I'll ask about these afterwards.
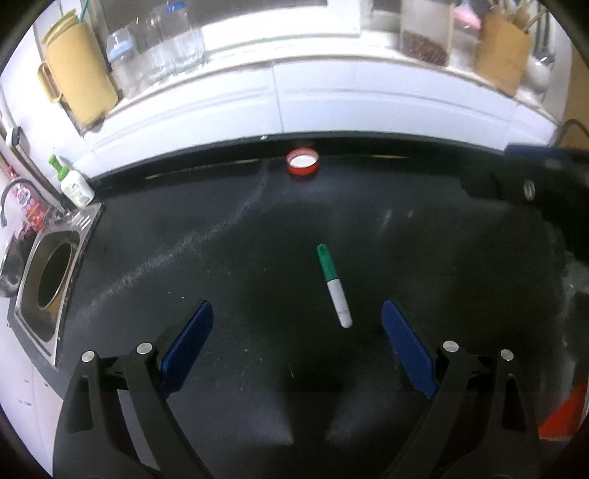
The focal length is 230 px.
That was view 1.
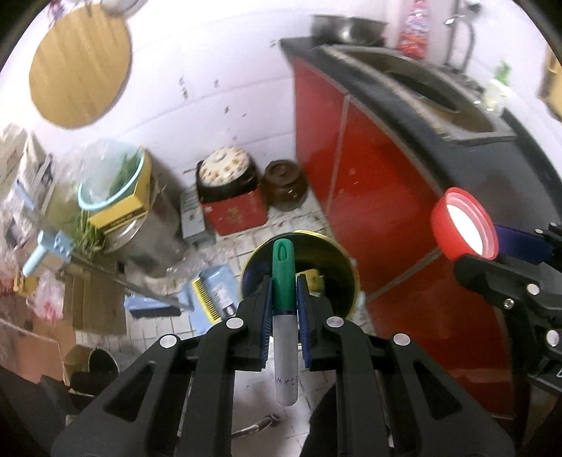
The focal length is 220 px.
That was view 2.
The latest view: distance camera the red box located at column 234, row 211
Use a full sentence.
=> The red box located at column 234, row 211 appears at a camera distance of 922 millimeters.
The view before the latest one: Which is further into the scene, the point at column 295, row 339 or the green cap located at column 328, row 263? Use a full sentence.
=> Comparing the point at column 295, row 339 with the green cap located at column 328, row 263, the object at greater depth is the green cap located at column 328, row 263.
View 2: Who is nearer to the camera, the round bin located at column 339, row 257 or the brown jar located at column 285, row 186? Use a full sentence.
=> Comparing how far the round bin located at column 339, row 257 and the brown jar located at column 285, row 186 are from the camera, the nearer is the round bin.
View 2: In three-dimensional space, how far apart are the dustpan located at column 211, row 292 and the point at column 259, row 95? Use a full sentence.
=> The distance from the dustpan located at column 211, row 292 to the point at column 259, row 95 is 874 millimeters.
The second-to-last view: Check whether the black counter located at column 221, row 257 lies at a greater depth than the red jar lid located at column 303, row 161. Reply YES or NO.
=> NO.
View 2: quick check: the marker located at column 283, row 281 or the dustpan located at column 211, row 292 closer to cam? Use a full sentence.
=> Of the marker located at column 283, row 281 and the dustpan located at column 211, row 292, the camera is closer to the marker.
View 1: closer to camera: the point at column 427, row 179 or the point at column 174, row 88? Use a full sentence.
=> When the point at column 427, row 179 and the point at column 174, row 88 are compared by distance to the camera, the closer is the point at column 174, row 88.
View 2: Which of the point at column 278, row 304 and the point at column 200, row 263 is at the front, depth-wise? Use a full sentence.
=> The nearer to the camera, of the point at column 278, row 304 and the point at column 200, row 263, is the point at column 278, row 304.
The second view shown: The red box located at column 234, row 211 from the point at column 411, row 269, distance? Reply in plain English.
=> Straight-line distance, the red box located at column 234, row 211 to the point at column 411, row 269: 726 millimeters.
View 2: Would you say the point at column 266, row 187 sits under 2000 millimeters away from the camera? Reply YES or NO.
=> YES.
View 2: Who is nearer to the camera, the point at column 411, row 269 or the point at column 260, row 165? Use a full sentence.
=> Between the point at column 411, row 269 and the point at column 260, row 165, the one that comes first in depth is the point at column 411, row 269.
